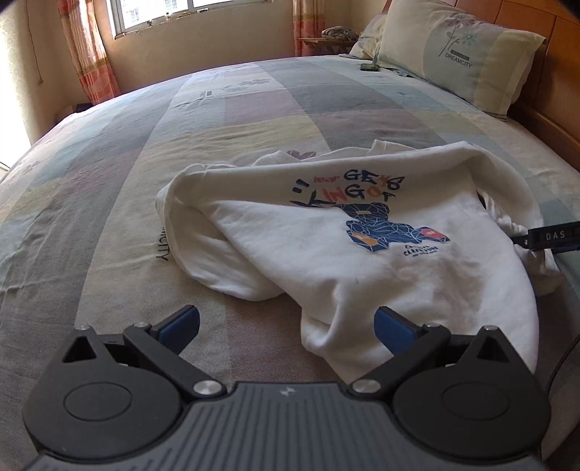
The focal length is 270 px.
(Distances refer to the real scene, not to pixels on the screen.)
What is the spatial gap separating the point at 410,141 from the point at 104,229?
1.684ft

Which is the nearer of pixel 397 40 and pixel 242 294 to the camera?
pixel 242 294

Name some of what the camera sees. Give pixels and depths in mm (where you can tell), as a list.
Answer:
- pillow [456, 54]: 561 mm
- blue bear graphic [384, 228]: 259 mm
- window [163, 14]
- bed [108, 202]: 355 mm
- wooden headboard [544, 120]
- white sweatshirt [326, 246]: 207 mm

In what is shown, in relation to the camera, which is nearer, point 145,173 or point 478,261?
point 478,261

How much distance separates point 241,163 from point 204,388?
14.76 inches

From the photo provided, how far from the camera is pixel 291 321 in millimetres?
219

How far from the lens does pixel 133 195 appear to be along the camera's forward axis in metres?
0.361

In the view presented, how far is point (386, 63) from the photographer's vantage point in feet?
3.109

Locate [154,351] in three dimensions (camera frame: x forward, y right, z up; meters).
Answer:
(0.075, -0.043, -0.034)

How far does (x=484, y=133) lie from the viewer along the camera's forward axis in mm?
472

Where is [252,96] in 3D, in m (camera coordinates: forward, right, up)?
(0.643, -0.093, 0.395)

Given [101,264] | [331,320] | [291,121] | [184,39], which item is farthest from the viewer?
[184,39]

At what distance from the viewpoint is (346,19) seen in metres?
1.749

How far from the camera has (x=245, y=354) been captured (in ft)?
0.659

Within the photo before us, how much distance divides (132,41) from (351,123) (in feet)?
7.801

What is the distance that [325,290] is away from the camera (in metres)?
0.173

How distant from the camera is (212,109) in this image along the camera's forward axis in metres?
0.591

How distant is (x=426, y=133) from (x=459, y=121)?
17.6 centimetres
